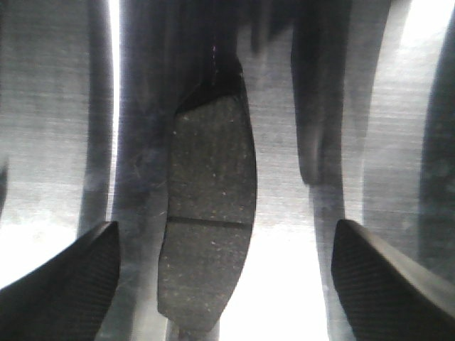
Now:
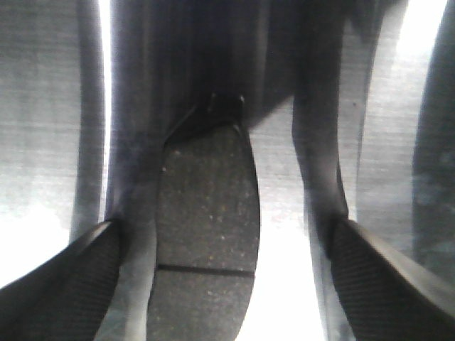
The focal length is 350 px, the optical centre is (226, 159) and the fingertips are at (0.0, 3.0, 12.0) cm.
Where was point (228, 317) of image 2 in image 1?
[229, 266]
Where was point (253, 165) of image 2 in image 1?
[250, 130]
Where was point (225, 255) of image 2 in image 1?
[226, 209]
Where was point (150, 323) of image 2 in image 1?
[161, 271]
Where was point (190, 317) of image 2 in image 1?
[196, 265]
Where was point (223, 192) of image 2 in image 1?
[224, 153]
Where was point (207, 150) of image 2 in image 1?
[210, 117]
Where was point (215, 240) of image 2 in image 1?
[217, 195]
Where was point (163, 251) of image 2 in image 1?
[174, 204]
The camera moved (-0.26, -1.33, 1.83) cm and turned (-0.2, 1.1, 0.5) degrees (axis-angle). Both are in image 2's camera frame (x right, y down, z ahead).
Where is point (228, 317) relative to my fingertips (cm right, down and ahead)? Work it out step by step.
Same point in image 1: (229, 266)
Lens distortion: small
Corrected for the turn = (229, 266) rotated by (0.2, -1.1, -0.5) degrees = (223, 265)
Parallax in y = 265 − 317 = -52 px
Pixels from centre = 265 − 159 = 106 px
Depth = (focal length × move down − pixels from centre × move ahead) / parallax = (350 × (-1.33) − 106 × 1.83) / (-52) = (-465.5 − 193.98) / (-52) = -659.48 / (-52) = 12.7 cm
Right of the camera = (x − centre x) × depth / focal length = (228 − 226) × 12.7 / 350 = 0.1 cm
Down from the camera = (y − centre y) × depth / focal length = (317 − 159) × 12.7 / 350 = 5.7 cm
From the fingertips = (right, down, depth) − fingertips = (0.1, 5.7, 12.7) − (0.0, 3.0, 12.0) = (0.1, 2.7, 0.7) cm
Would closing now pinch that exact spot? no
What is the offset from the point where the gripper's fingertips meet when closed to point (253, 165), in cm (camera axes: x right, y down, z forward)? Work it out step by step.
Same point in image 1: (250, 130)
Lens distortion: small
Corrected for the turn = (250, 130) rotated by (0.2, -1.1, -0.5) degrees = (243, 129)
Parallax in y = 129 − 165 = -36 px
Pixels from centre = 129 − 159 = -30 px
Depth = (focal length × move down − pixels from centre × move ahead) / parallax = (350 × (-1.33) − (-30) × 1.83) / (-36) = (-465.5 − (-54.9)) / (-36) = -410.6 / (-36) = 11.4 cm
Right of the camera = (x − centre x) × depth / focal length = (253 − 226) × 11.4 / 350 = 0.9 cm
Down from the camera = (y − centre y) × depth / focal length = (165 − 159) × 11.4 / 350 = 0.2 cm
From the fingertips = (right, down, depth) − fingertips = (0.9, 0.2, 11.4) − (0.0, 3.0, 12.0) = (0.9, -2.8, -0.6) cm
Would closing now pinch that exact spot? no
